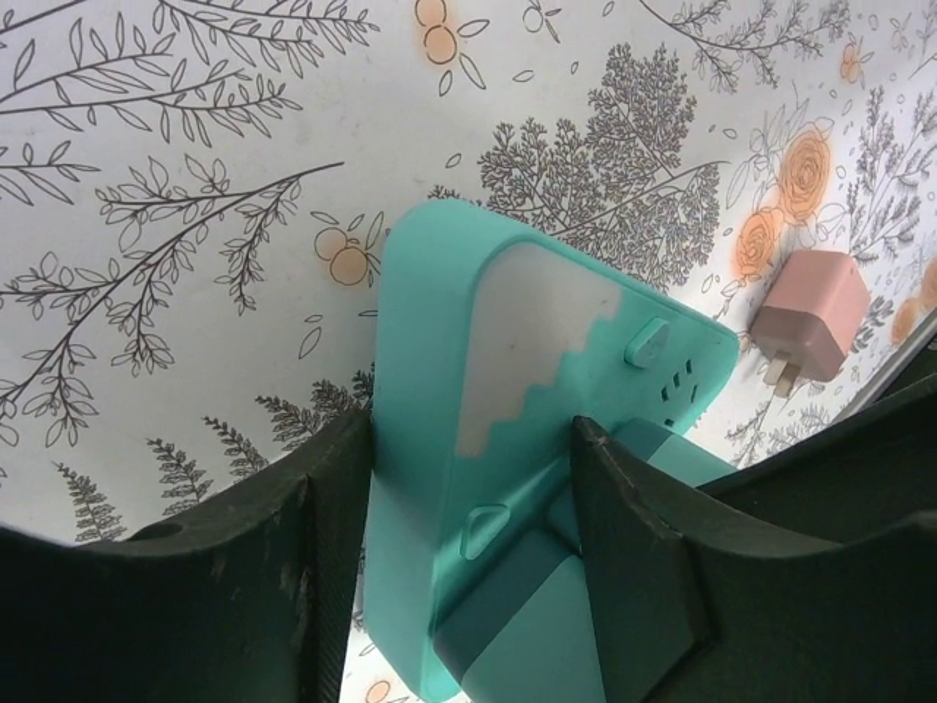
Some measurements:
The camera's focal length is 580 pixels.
**Of the pink plug or the teal socket strip, which would a right-moving sweep hit last?**
the pink plug

**If this photo were printed on thin paper and held up to a light, would the teal socket strip look to the left or right of the pink plug when seen from the front?**
left

